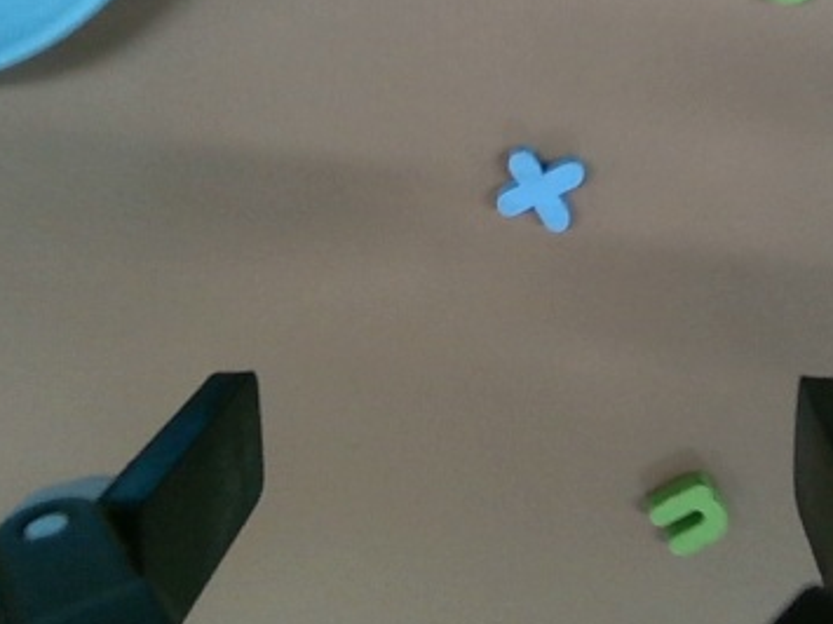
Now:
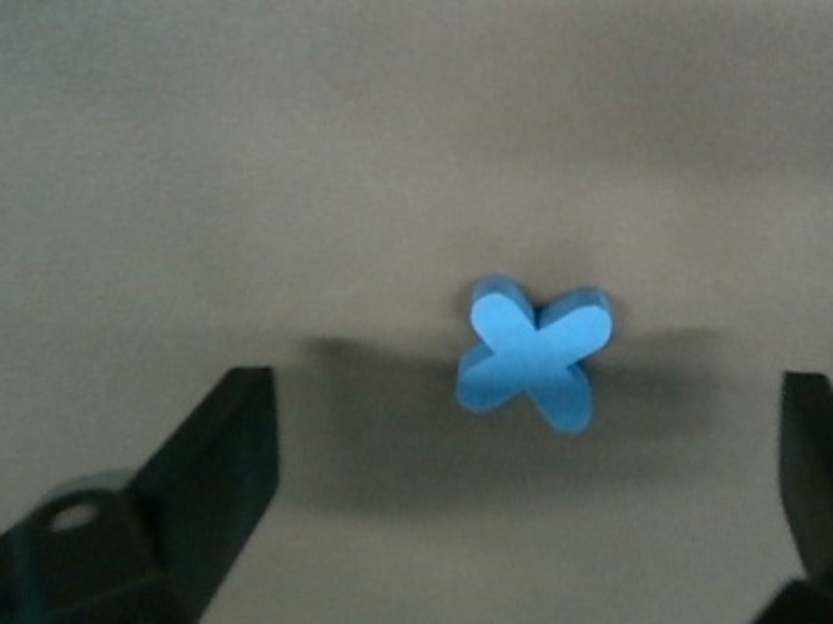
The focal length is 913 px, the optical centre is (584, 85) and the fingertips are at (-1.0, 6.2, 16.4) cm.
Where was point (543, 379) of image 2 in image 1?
[544, 201]
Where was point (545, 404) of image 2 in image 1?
[544, 214]
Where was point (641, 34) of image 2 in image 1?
[610, 19]
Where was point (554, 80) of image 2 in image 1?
[562, 41]
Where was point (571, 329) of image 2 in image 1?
[561, 175]
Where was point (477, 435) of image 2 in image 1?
[504, 227]
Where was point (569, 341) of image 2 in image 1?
[559, 181]
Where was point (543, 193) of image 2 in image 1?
[552, 101]
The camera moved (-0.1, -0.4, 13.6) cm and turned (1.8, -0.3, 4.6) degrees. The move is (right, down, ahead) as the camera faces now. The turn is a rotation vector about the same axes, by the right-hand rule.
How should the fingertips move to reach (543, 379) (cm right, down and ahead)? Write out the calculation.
Match in image 1: (544, 201)
Lens distortion: small
Corrected for the turn = (544, 201) rotated by (-1.8, 0.3, -4.6) degrees = (559, 233)
Shift in y = 233 - 379 = -146 px
Pixels from centre = 233 - 85 = 148 px
Depth = (focal length × move down - pixels from centre × move ahead) / shift = (913 × (-0.4) - 148 × 13.6) / (-146) = (-365.2 - 2012.8) / (-146) = -2378 / (-146) = 16.3 cm
Right of the camera = (x - centre x) × depth / focal length = (543 - 584) × 16.3 / 913 = -0.7 cm
Down from the camera = (y - centre y) × depth / focal length = (379 - 85) × 16.3 / 913 = 5.2 cm
Offset = (right, down, depth) - fingertips = (-0.7, 5.2, 16.3) - (-1.0, 6.2, 16.4) = (0.3, -1.0, -0.1) cm
If I closed now, would that point be between the fingertips? yes
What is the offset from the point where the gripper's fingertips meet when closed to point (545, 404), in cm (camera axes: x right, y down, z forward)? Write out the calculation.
Match in image 1: (544, 214)
Lens distortion: small
Corrected for the turn = (544, 214) rotated by (-1.8, 0.3, -4.6) degrees = (560, 246)
Shift in y = 246 - 404 = -158 px
Pixels from centre = 246 - 85 = 161 px
Depth = (focal length × move down - pixels from centre × move ahead) / shift = (913 × (-0.4) - 161 × 13.6) / (-158) = (-365.2 - 2189.6) / (-158) = -2554.8 / (-158) = 16.2 cm
Right of the camera = (x - centre x) × depth / focal length = (545 - 584) × 16.2 / 913 = -0.7 cm
Down from the camera = (y - centre y) × depth / focal length = (404 - 85) × 16.2 / 913 = 5.7 cm
Offset = (right, down, depth) - fingertips = (-0.7, 5.7, 16.2) - (-1.0, 6.2, 16.4) = (0.3, -0.5, -0.2) cm
If I closed now, would that point be between the fingertips? yes
